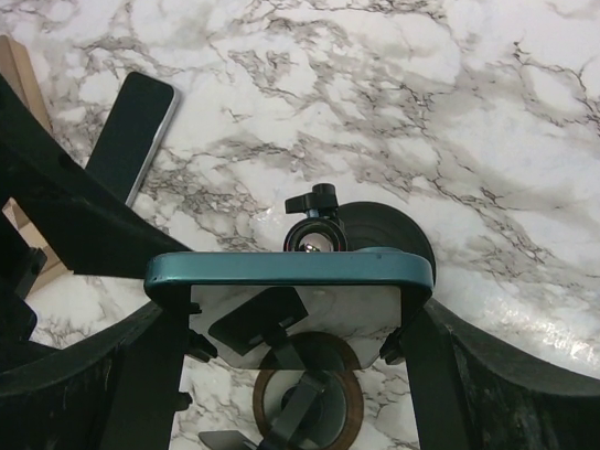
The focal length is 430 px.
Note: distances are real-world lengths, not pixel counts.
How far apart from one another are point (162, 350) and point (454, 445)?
0.250 feet

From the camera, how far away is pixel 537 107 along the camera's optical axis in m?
0.327

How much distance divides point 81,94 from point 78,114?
23mm

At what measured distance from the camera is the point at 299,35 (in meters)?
0.407

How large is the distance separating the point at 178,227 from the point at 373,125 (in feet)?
0.674

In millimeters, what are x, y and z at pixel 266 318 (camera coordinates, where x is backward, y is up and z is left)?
(-124, -27, 10)

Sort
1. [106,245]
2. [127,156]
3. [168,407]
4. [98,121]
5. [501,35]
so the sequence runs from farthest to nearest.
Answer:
[98,121]
[127,156]
[501,35]
[106,245]
[168,407]

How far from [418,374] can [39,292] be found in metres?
0.467

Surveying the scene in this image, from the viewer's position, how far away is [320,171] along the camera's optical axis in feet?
1.243

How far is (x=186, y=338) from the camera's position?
138 mm

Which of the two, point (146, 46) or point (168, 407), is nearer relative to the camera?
point (168, 407)

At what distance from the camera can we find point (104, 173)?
0.449 m

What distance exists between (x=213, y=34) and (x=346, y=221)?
24.2 centimetres

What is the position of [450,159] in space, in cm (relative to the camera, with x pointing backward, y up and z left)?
(-34.3, 5.2, -12.0)

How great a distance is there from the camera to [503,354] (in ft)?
0.274

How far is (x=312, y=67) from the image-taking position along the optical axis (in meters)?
0.397

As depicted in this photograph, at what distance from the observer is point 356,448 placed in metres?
0.333

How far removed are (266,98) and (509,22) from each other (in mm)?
214

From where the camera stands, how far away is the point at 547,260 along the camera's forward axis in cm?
30.8

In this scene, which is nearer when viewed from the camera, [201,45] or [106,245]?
[106,245]

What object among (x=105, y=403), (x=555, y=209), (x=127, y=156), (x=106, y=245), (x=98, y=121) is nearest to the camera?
(x=105, y=403)

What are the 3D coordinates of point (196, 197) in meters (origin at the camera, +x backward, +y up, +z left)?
(-0.417, 0.026, 0.098)

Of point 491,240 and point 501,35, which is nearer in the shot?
point 491,240
